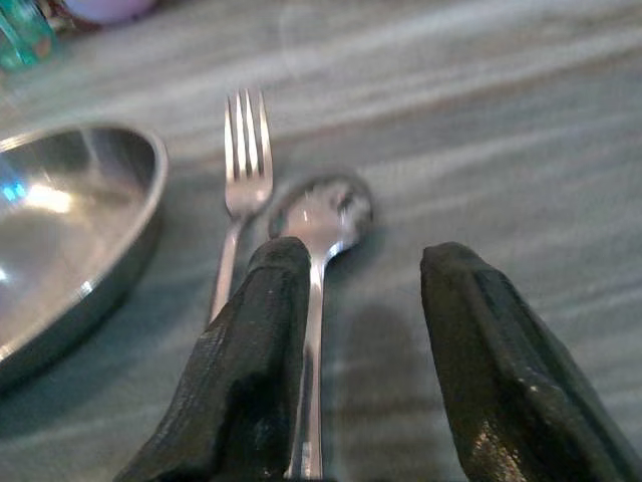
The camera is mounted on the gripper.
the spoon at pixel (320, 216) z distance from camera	16.5 cm
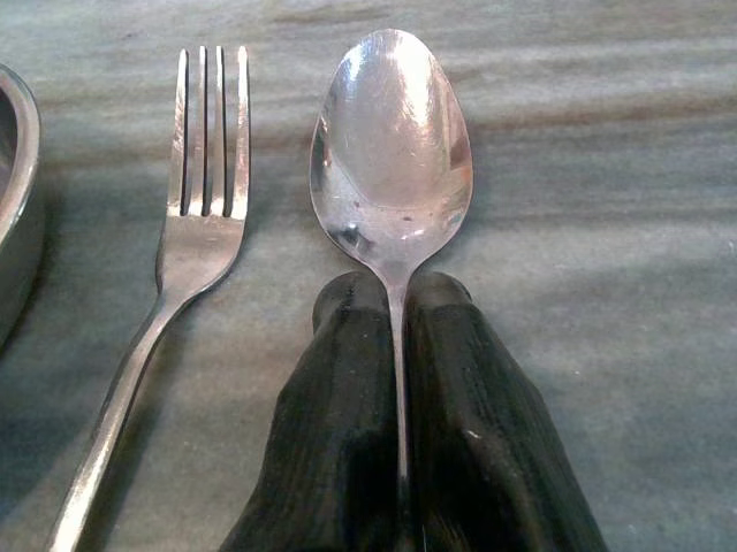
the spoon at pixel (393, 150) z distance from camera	12.5 cm
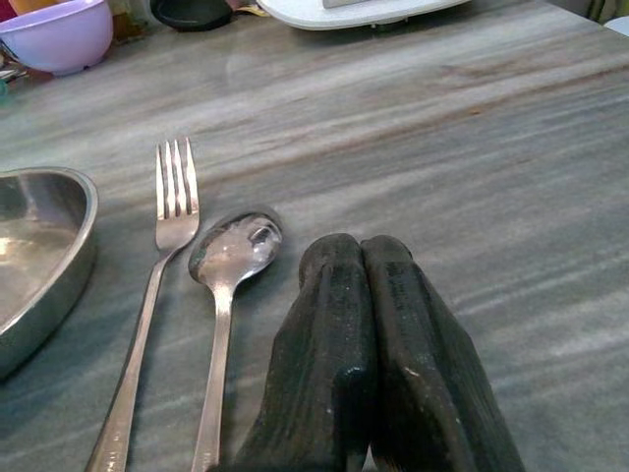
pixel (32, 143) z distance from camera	34.0 cm
